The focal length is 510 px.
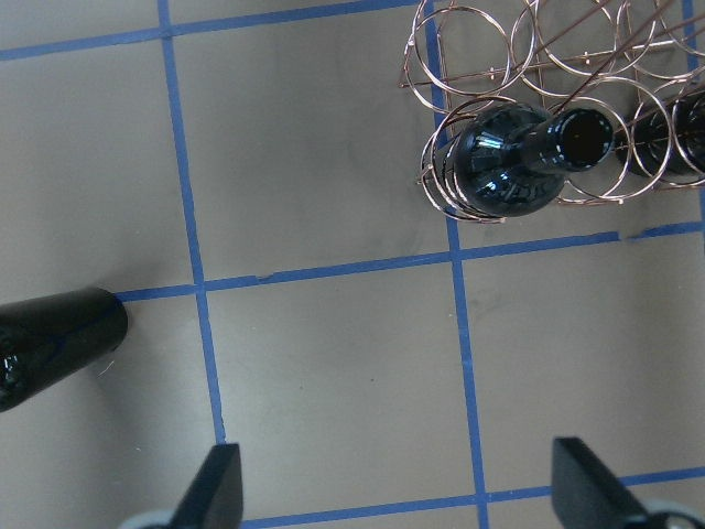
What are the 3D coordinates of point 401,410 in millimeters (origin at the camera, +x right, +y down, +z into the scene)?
(41, 144, 492)

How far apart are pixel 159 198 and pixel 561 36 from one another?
15.83 inches

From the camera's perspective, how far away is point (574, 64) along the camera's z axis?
46.6 cm

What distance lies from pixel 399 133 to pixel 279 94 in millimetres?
117

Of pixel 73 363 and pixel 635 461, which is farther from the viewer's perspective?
pixel 635 461

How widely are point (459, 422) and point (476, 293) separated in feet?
0.414

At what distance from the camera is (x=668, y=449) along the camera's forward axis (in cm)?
49.1

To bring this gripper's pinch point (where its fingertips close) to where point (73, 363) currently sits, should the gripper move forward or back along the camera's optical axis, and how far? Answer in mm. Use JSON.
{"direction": "forward", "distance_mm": 234}

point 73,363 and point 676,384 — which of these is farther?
point 676,384

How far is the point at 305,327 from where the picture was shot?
48.7 cm

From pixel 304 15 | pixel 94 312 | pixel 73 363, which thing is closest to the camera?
pixel 73 363

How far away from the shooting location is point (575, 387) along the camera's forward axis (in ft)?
1.602

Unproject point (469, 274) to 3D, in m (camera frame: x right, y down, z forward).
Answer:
(0.105, 0.013, 0.482)

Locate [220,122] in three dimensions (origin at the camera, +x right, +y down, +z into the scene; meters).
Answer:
(-0.129, -0.129, 0.475)

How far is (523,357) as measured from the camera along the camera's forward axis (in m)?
0.487

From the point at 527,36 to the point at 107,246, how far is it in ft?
1.438

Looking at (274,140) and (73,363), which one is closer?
(73,363)

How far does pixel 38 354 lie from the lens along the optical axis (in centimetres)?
34.9

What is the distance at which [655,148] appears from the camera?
39.1 centimetres

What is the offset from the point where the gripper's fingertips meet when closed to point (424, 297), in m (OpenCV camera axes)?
(0.051, -0.026, 0.324)

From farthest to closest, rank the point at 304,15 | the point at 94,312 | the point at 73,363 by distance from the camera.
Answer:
the point at 304,15 > the point at 94,312 > the point at 73,363

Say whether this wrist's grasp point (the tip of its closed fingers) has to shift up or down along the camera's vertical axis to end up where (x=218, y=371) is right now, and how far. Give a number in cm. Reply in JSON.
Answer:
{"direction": "down", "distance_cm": 4.7}

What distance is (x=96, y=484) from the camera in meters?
0.500

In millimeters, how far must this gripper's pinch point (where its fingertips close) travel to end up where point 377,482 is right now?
371

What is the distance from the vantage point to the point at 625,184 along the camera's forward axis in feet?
1.552

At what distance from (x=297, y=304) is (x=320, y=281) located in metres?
0.031
